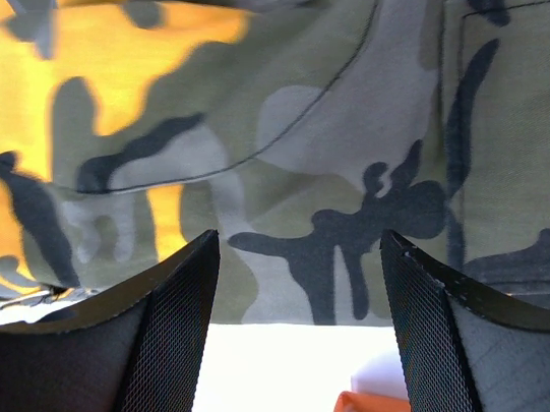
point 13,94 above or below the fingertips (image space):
above
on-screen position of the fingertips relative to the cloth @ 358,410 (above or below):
above
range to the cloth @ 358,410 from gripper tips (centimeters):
14.7
